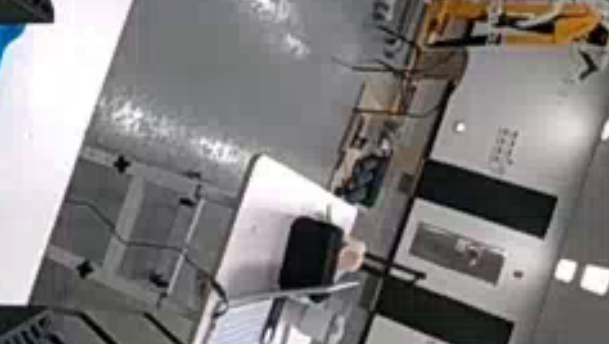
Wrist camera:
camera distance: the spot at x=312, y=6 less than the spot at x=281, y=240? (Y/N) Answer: N
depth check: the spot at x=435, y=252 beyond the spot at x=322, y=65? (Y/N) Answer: Y
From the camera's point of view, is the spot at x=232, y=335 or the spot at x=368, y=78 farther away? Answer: Between the spot at x=368, y=78 and the spot at x=232, y=335, the more distant from the lens is the spot at x=368, y=78.
